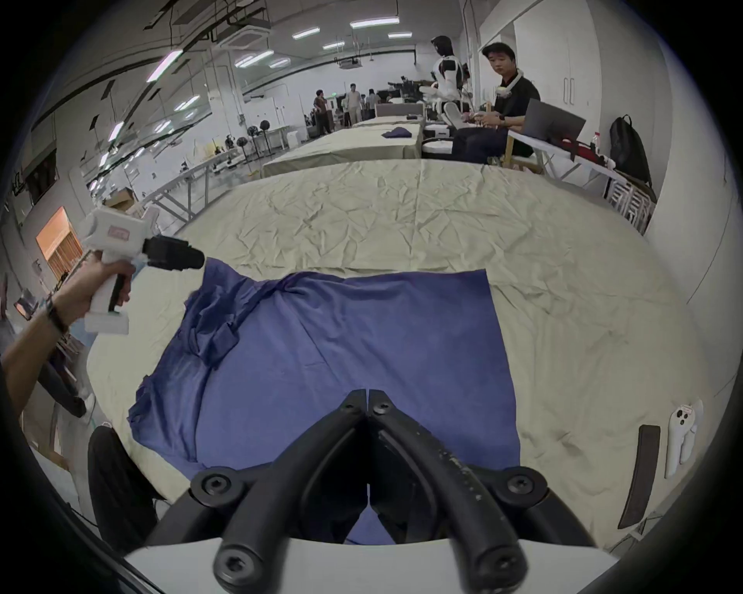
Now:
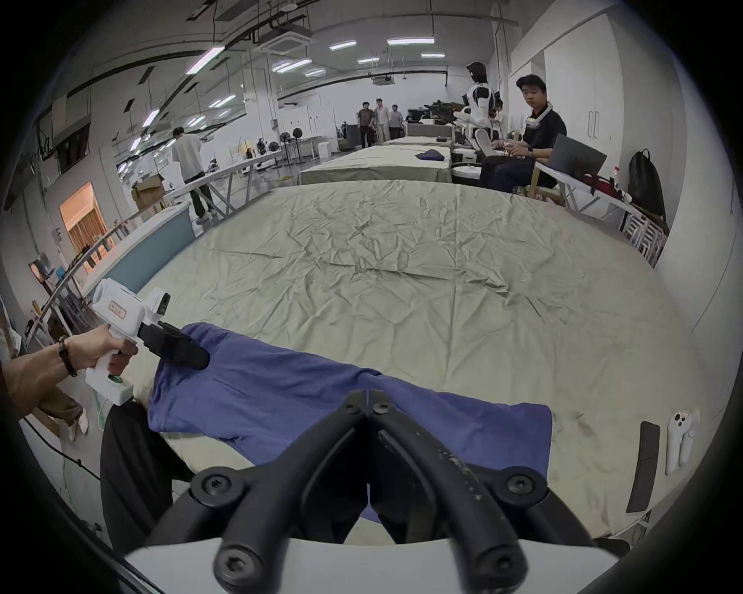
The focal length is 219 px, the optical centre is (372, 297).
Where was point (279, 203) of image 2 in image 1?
[234, 203]
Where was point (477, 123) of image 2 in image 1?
[446, 97]
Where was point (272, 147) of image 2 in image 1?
[240, 143]
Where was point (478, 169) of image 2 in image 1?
[450, 144]
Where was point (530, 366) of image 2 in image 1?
[503, 375]
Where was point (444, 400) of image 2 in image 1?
hidden
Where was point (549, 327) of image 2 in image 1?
[528, 321]
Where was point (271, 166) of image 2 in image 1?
[241, 162]
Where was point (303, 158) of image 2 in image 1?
[273, 150]
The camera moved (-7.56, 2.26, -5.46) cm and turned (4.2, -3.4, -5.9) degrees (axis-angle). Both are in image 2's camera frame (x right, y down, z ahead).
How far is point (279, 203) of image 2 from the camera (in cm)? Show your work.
Same point in image 1: (234, 203)
Lens distortion: too large to triangulate
Depth by eye: about 85.6 cm
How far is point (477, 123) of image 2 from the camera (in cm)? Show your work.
Same point in image 1: (446, 97)
Lens distortion: too large to triangulate
Depth by eye: about 149.2 cm
